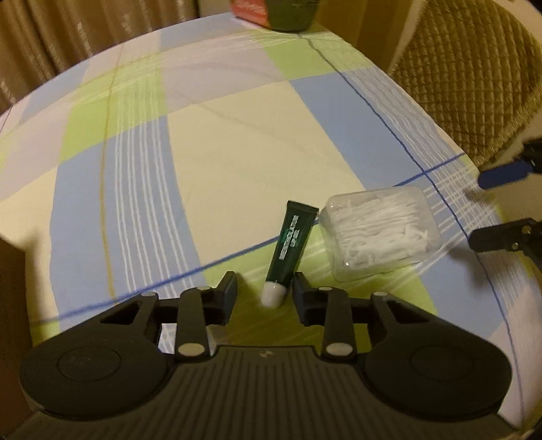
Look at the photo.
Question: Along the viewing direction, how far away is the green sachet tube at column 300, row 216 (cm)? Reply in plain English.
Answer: In camera coordinates, the green sachet tube at column 300, row 216 has a depth of 15.3 centimetres.

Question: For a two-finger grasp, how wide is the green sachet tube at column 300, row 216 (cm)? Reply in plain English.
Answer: The real-world width of the green sachet tube at column 300, row 216 is close to 1.7 centimetres.

